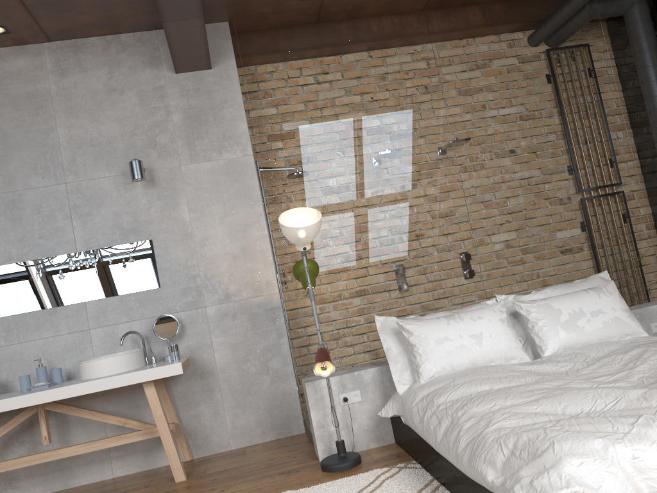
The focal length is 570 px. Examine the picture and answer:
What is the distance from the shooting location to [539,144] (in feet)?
14.0

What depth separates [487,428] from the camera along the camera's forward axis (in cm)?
232

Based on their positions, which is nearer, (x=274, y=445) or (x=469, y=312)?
(x=469, y=312)

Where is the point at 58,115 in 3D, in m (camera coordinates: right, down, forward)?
(-2.08, -1.01, 4.40)

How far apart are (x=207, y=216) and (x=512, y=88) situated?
2.54 metres

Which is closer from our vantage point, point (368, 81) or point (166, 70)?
point (368, 81)

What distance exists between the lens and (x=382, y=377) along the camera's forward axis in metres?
3.71

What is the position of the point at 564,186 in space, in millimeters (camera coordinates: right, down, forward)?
(1772, -450, 4266)

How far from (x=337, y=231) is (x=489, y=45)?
1.85 m

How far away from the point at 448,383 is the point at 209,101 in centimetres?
289

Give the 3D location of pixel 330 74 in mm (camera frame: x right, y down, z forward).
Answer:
(12, -1233, 4088)

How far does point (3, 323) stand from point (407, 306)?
2951 mm

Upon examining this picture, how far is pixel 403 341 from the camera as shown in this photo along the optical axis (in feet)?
11.7

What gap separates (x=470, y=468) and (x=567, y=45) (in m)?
3.48

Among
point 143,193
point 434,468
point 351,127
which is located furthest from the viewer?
point 143,193

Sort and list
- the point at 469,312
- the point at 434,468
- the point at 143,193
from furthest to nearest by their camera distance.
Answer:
the point at 143,193 > the point at 469,312 > the point at 434,468

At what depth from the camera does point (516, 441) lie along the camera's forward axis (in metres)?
2.08

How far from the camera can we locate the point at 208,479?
3.68 meters

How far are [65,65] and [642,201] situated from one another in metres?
4.58

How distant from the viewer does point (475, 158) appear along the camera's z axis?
13.7 ft

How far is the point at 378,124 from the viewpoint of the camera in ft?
13.5

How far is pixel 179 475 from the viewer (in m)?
3.75

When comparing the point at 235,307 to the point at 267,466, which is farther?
the point at 235,307
